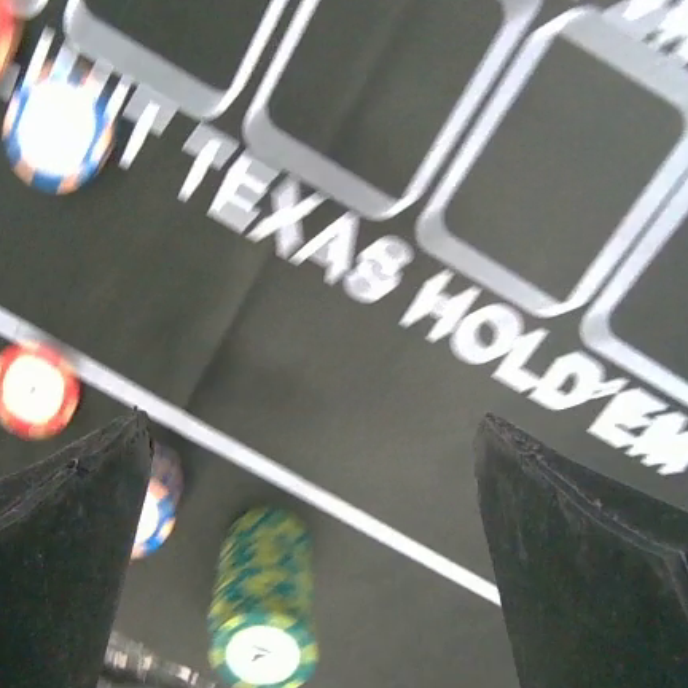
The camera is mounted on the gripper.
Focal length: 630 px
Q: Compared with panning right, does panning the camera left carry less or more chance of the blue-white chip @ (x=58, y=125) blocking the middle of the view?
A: more
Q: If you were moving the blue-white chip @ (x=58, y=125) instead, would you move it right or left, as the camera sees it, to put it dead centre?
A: right
